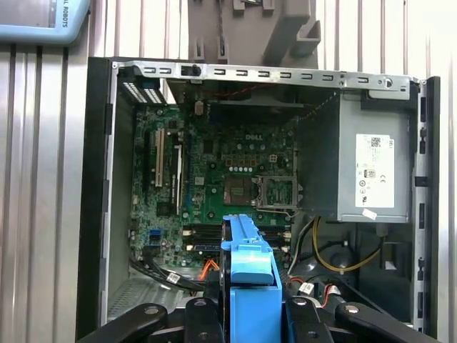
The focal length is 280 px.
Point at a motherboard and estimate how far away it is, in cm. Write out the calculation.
Position in the image: (202, 169)
Opposite edges: (133, 184), (298, 192)
Size in pixels = √((298 − 133)² + (192 − 184)²) = 165 px
Actual size ≈ 24.5 cm
Depth = focal length × actual size ÷ size in pixels = 280 × 24.5 ÷ 165 = 41.6 cm
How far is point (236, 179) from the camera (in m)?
0.43
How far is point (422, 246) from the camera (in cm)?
29.0
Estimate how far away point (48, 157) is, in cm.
43.9
